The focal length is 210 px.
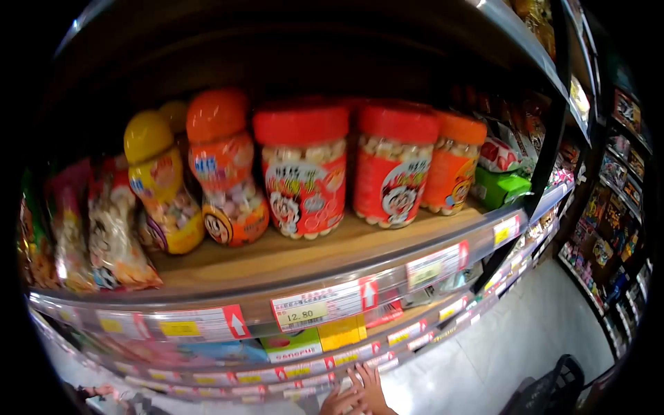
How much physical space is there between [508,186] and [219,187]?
34.7 cm

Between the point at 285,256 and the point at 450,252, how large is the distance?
179 mm

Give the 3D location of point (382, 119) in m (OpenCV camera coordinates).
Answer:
(0.042, -0.083, 0.177)

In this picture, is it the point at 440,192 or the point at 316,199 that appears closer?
the point at 316,199

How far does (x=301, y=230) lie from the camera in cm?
19.8

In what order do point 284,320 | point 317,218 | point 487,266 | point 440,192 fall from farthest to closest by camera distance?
point 487,266 > point 440,192 > point 317,218 > point 284,320

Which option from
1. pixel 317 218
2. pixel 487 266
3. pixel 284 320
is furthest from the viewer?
pixel 487 266

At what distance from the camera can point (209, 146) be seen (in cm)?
14.4

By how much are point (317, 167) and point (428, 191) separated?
0.15 meters

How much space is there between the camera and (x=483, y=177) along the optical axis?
0.853 ft

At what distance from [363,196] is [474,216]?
0.17m

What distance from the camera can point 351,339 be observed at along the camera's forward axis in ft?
1.06

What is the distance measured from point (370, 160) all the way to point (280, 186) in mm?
87

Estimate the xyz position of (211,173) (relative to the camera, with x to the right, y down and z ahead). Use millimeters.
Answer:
(-97, -29, 144)

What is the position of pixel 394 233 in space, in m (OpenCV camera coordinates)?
(0.063, 0.025, 0.221)

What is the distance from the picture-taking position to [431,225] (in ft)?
0.77

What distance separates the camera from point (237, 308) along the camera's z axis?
150mm

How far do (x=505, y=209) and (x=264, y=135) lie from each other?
337 millimetres

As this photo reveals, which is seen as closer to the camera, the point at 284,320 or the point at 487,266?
the point at 284,320

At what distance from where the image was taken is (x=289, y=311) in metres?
0.16

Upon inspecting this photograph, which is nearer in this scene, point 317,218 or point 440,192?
point 317,218

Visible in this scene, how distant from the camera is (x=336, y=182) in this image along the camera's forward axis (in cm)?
18.6

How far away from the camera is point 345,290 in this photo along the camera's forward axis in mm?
177
